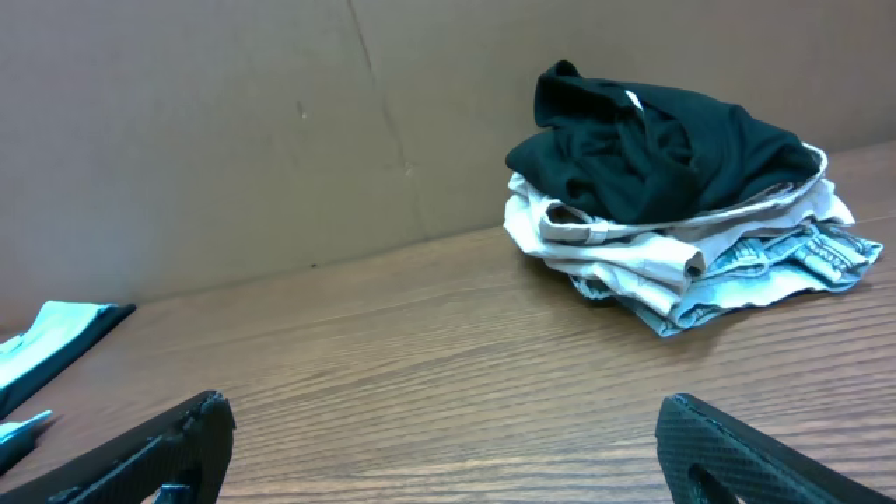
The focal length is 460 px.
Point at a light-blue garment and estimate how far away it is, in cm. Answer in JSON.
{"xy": [814, 259], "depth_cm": 34.4}
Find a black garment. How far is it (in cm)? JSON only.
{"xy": [664, 163], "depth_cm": 33.7}
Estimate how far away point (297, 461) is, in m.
0.347
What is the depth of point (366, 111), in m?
0.555
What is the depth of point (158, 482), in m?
0.072
